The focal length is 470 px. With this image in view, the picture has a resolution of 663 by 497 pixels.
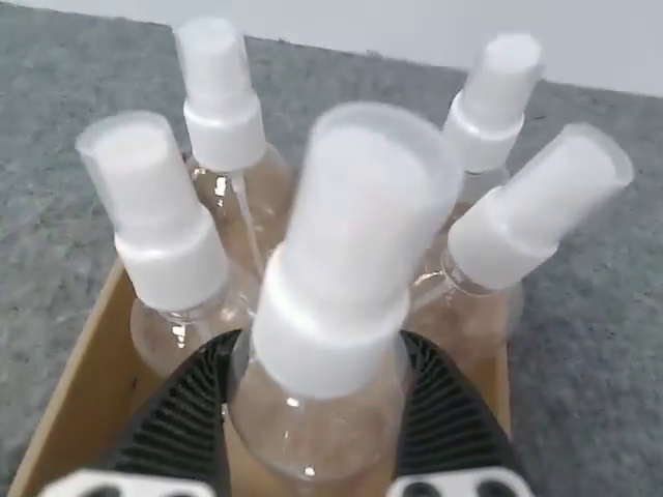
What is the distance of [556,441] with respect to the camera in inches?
8.41

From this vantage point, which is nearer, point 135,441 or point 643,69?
point 135,441

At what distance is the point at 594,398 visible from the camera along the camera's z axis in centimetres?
22.3

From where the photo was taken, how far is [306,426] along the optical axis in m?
0.099

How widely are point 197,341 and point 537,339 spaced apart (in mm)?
174

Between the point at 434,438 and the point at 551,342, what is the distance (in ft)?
0.576

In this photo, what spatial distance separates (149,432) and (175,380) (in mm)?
15

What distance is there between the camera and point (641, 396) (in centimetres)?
22.4

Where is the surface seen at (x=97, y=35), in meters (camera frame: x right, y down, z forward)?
(-0.184, -0.162, 0.355)

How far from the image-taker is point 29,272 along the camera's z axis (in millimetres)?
245

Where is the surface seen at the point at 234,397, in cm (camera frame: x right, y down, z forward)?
(-2.4, 3.3, 10.6)

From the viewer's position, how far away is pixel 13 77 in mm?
329

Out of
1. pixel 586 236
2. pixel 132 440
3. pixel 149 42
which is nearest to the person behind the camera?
pixel 132 440

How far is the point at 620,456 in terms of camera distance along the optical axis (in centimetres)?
21.1

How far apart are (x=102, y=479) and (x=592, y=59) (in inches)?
15.38

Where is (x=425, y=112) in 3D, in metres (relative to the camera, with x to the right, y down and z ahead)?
(0.063, -0.103, 0.351)

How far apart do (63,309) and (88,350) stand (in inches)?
2.24

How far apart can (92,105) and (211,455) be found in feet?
0.992

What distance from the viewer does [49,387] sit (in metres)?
0.218

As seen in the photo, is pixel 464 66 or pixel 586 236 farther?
pixel 464 66

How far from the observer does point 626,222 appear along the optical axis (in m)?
0.283

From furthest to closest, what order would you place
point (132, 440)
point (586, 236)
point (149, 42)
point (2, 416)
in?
point (149, 42) → point (586, 236) → point (2, 416) → point (132, 440)

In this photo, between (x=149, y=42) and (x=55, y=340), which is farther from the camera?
(x=149, y=42)
